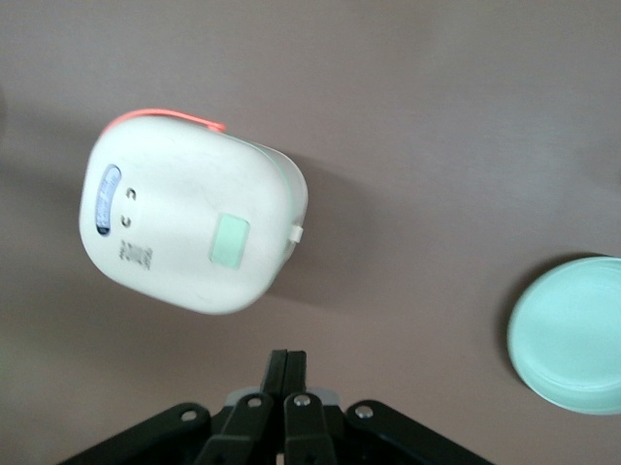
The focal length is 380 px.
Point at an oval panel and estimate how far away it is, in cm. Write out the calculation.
Location: (110, 186)
Edge pixels: (99, 233), (113, 164)
Apparent span = √((113 - 99)² + (233 - 164)²) = 70 px
Physical span ≈ 6.2 cm
Distance = focal length · physical span / apparent span = 380 · 6.2 / 70 = 33.7 cm
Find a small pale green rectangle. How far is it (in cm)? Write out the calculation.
Location: (231, 238)
Edge pixels: (222, 266), (236, 217)
Apparent span = √((236 - 222)² + (266 - 217)²) = 51 px
Physical span ≈ 4.4 cm
Distance = focal length · physical span / apparent span = 380 · 4.4 / 51 = 32.8 cm
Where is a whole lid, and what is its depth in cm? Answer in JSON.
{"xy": [572, 334], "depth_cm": 45.6}
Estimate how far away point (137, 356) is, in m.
0.563
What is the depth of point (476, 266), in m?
0.469
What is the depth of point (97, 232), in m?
0.328
